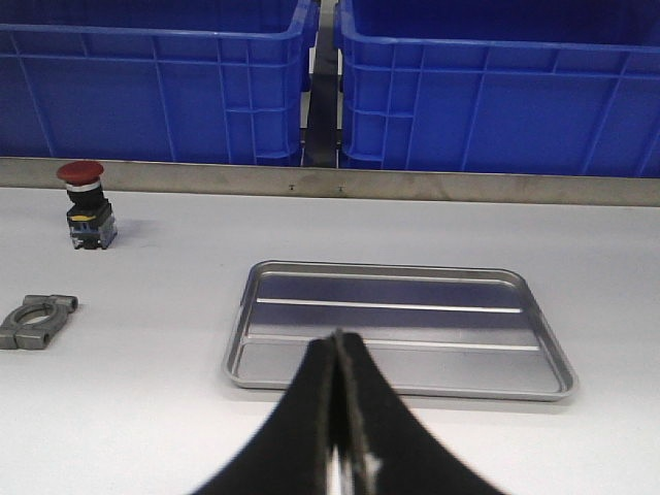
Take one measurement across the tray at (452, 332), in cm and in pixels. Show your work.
Actual span ≈ 23.8 cm
Opposite edges: (237, 323), (554, 336)
Span in pixels = √((554 − 237)² + (336 − 323)²) = 317 px
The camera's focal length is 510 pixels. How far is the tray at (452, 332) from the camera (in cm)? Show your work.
Depth = focal length × actual span / span in pixels = 510 × 23.8 / 317 = 38.3 cm
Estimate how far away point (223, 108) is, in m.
0.545
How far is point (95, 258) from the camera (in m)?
0.471
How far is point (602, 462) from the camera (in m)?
0.297
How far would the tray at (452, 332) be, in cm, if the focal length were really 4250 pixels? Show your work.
Depth = focal length × actual span / span in pixels = 4250 × 23.8 / 317 = 319.1 cm
